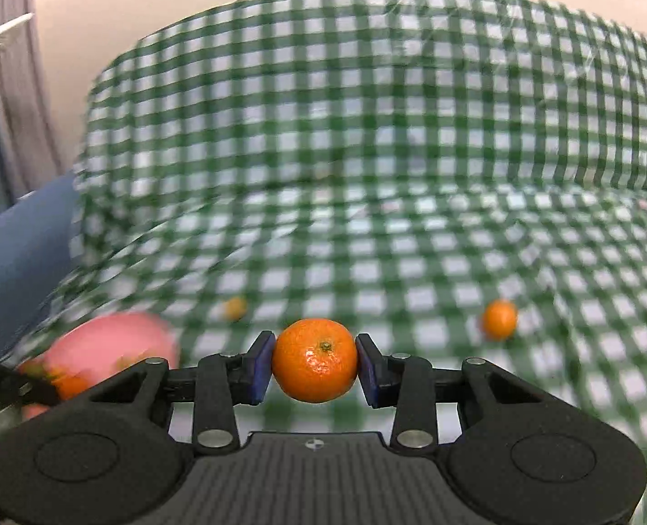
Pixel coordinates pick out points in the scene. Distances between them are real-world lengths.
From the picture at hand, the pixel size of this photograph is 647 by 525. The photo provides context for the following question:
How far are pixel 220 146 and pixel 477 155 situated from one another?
511mm

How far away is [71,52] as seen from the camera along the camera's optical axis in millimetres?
690

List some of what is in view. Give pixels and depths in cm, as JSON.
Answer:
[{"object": "orange fruit", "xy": [499, 319], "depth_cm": 31.8}, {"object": "pink plate", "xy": [111, 343], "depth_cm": 35.9}, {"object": "orange mandarin", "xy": [314, 359], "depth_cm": 12.1}]

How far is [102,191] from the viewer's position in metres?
0.541

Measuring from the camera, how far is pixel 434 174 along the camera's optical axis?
0.633 metres

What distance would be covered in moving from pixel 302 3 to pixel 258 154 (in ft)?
1.085

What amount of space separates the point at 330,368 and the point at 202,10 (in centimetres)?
90.7

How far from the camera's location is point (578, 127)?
540 mm

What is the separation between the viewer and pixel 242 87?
582 millimetres

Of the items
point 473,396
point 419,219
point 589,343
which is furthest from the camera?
point 419,219

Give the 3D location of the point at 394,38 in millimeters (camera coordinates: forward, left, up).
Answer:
(531, -136, 423)

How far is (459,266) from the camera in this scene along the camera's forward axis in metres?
0.439

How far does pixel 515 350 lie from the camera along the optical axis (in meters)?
0.309

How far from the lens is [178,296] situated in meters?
0.448

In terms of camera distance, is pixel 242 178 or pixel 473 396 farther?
pixel 242 178

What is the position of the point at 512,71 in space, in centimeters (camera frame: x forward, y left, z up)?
(52.5, -38.3, 38.3)

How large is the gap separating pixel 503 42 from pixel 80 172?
88.3 centimetres

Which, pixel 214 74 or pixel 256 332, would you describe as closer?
pixel 256 332
